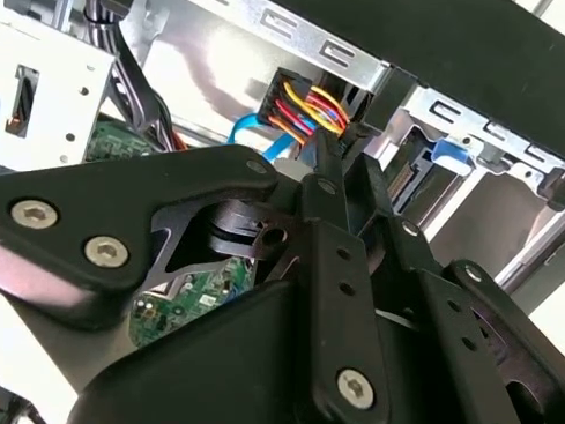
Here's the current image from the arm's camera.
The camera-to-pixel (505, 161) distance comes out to 19.1 centimetres.
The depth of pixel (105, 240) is 7.5 centimetres.
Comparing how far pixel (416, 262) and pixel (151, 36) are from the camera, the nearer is pixel (416, 262).
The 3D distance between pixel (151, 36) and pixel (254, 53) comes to 8.6 centimetres.
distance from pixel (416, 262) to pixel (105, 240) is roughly 7.4 centimetres
